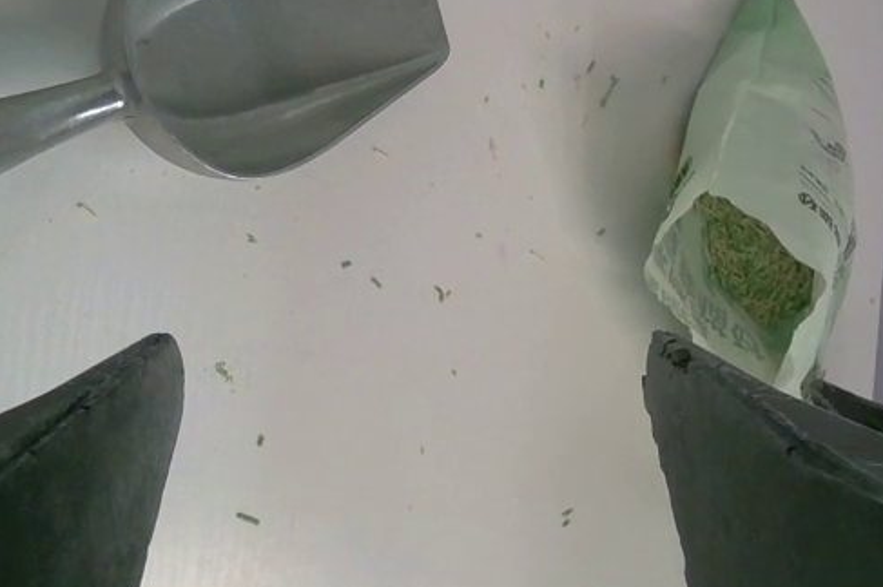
> With x growing to the right, is centre_x minus the bag @ (740, 202)'s x less than zero?
yes
> If you were moving the bag @ (740, 202) instead, would you move it right or left, as the camera sees it, to put it dead centre?
left
> If someone wants the gripper to touch the metal scoop @ (271, 24), which way, right or left, should they move it in the camera's view?
left
> On which side should I place a label so it stays clear of the metal scoop @ (271, 24), left or right?
right
